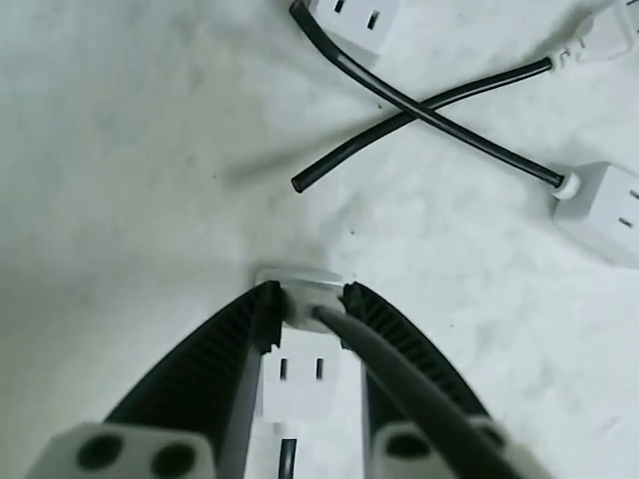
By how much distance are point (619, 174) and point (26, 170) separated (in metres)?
0.214

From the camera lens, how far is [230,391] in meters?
0.091

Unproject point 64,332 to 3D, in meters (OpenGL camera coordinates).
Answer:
(-0.082, -0.032, -0.149)

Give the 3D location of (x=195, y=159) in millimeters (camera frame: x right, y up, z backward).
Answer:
(-42, 26, -160)

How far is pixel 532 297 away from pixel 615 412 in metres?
0.068

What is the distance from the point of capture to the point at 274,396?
149 mm

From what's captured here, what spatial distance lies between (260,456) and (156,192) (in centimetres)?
10.1

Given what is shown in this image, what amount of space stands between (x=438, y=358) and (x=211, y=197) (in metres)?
0.097

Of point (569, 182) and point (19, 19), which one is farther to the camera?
point (569, 182)

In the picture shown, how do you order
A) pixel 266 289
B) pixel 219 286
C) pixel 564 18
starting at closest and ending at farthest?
pixel 266 289, pixel 219 286, pixel 564 18

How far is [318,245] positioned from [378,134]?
1.85 inches

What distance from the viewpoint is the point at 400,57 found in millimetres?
173

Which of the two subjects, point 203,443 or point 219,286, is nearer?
point 203,443

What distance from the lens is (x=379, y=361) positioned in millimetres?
82

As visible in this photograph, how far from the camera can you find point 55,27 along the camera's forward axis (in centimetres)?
14.9

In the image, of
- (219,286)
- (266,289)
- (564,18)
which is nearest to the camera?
(266,289)

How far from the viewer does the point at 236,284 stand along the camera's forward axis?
6.41 inches

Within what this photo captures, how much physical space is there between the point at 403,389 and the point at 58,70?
0.483 feet

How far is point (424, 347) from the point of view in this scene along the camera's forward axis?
0.104 meters

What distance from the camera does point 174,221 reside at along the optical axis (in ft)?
0.518

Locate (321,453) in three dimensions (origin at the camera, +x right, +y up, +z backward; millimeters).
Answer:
(3, -82, -171)

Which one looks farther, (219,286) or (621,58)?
(621,58)

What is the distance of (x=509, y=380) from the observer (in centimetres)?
18.9
